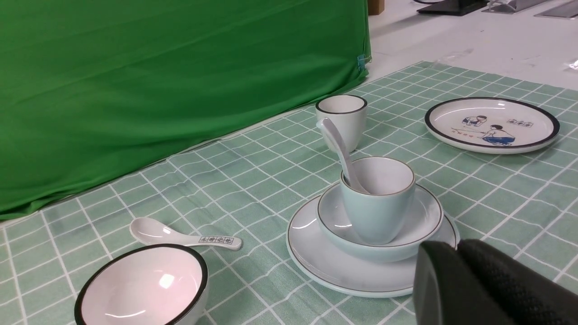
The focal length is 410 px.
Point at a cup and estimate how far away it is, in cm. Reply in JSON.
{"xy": [376, 210], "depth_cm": 39.3}
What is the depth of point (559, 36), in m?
1.061
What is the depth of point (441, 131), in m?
0.656
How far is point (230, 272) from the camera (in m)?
0.436
